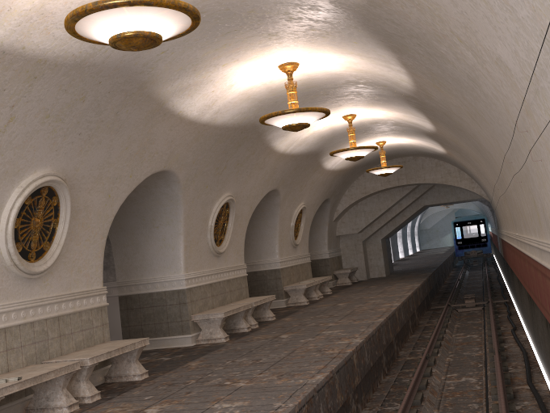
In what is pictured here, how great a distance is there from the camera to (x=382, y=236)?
86.7 ft

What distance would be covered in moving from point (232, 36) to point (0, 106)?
9.23 ft

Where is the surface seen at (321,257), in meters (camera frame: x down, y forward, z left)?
(1.70, 23.97, -1.54)

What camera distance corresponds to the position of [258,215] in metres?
18.0

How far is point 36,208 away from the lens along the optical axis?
8.15 metres

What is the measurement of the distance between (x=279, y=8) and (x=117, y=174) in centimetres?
346

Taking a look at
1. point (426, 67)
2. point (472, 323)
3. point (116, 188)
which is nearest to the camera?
point (426, 67)

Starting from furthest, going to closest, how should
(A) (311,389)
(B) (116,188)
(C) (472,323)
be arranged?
(C) (472,323), (B) (116,188), (A) (311,389)

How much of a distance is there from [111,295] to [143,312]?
0.67 meters

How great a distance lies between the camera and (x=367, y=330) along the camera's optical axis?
11.5 meters

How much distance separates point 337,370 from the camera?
8607 mm

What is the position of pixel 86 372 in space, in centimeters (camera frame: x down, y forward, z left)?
(187, 817, 213)

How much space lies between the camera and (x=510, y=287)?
24.0 m

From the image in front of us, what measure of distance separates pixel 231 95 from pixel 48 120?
11.5 feet

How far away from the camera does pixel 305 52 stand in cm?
948

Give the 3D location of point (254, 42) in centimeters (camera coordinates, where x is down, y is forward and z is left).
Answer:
(-202, 878, 25)

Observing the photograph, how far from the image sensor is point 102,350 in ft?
28.4

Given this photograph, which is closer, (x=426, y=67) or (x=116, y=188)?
(x=426, y=67)

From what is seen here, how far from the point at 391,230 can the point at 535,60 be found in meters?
23.1

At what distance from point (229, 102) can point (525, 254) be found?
195 inches

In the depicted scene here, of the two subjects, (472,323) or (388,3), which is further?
(472,323)

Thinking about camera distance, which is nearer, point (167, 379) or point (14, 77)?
point (14, 77)

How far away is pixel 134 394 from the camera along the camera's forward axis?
27.4ft
